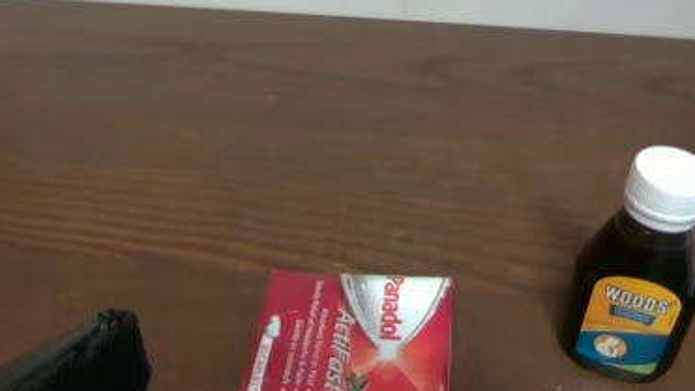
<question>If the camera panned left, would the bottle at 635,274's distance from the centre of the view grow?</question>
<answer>yes</answer>
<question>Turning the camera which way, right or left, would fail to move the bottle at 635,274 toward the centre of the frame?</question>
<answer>left</answer>
